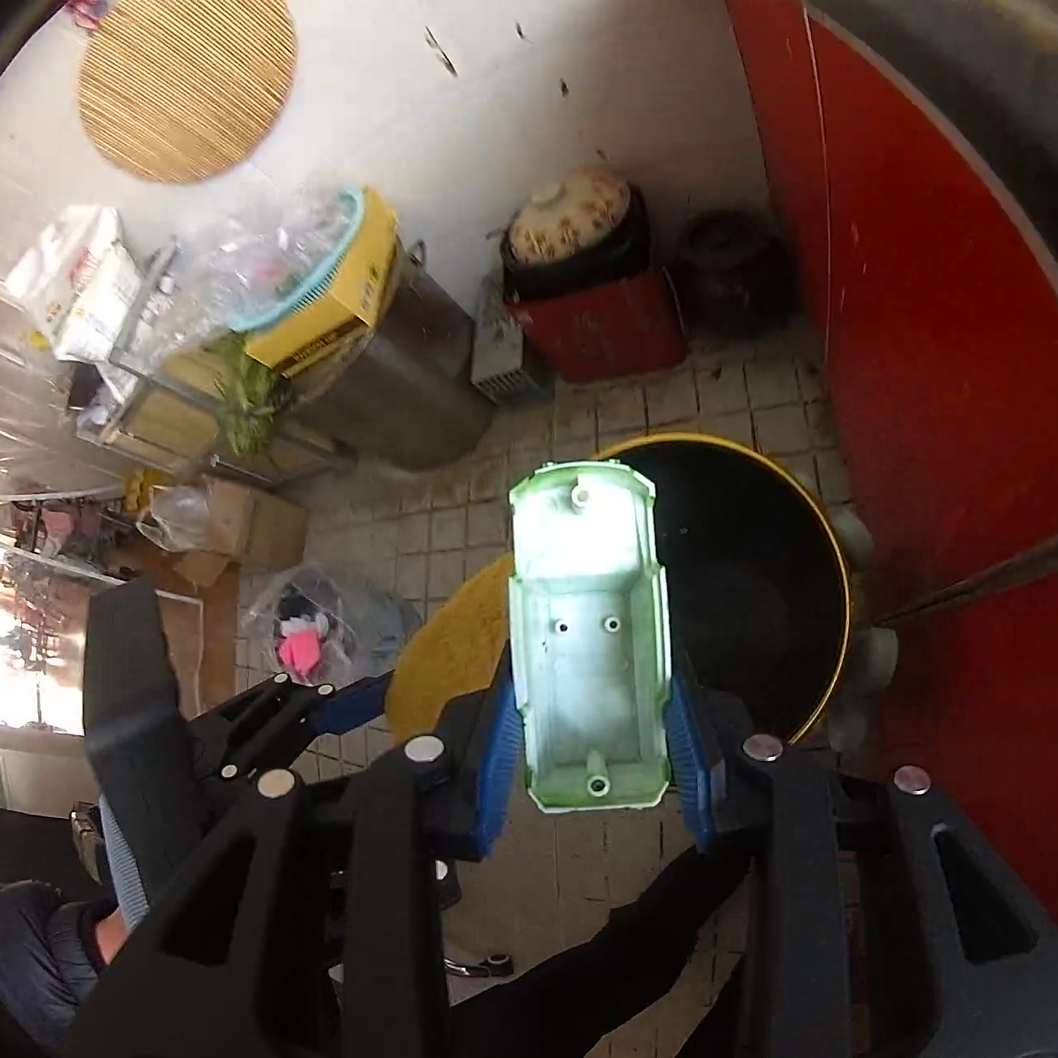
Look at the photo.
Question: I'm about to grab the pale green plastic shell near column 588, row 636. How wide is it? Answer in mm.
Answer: The physical width of the pale green plastic shell near column 588, row 636 comes out to 33 mm.

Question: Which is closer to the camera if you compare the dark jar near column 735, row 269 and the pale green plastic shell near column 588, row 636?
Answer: Looking at the dark jar near column 735, row 269 and the pale green plastic shell near column 588, row 636, what sits nearer the lens is the pale green plastic shell.

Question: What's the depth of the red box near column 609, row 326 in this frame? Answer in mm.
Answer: The range from the camera to the red box near column 609, row 326 is 827 mm.

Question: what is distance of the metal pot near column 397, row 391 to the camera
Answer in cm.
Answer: Looking through the camera, the metal pot near column 397, row 391 is about 85.5 cm away.

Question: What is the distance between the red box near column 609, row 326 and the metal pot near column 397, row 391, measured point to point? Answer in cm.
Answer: As the crow flies, the red box near column 609, row 326 to the metal pot near column 397, row 391 is 40.4 cm.

